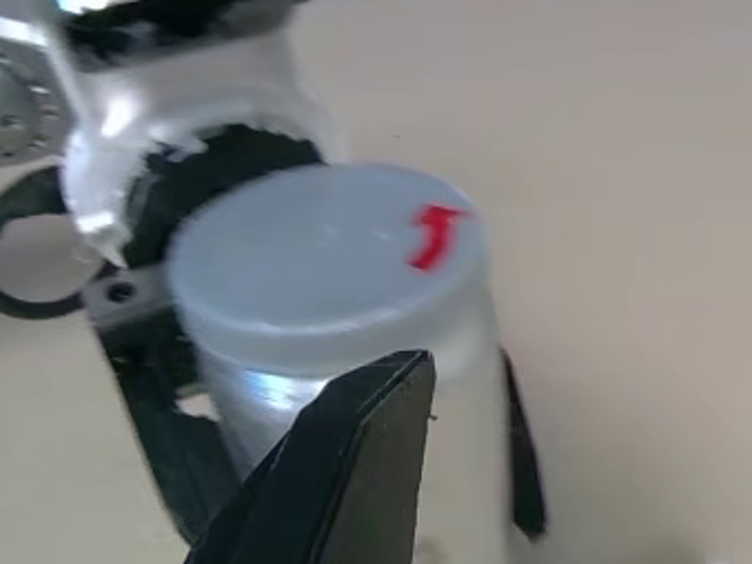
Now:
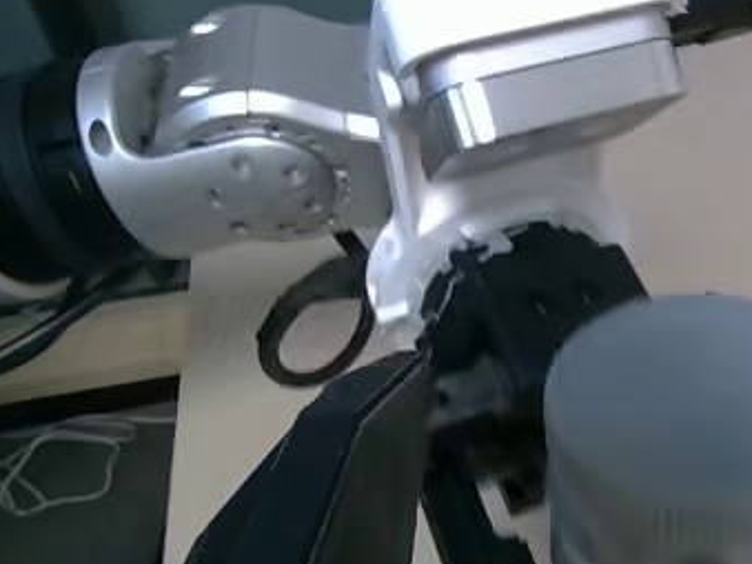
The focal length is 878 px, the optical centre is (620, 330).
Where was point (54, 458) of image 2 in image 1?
out of view
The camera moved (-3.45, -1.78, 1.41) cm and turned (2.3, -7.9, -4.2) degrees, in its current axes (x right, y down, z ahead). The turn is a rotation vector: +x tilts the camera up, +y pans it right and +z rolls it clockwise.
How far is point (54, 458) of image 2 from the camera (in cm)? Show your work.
In image 1: out of view, so can't triangulate
Estimated depth ≈ 124.9 cm
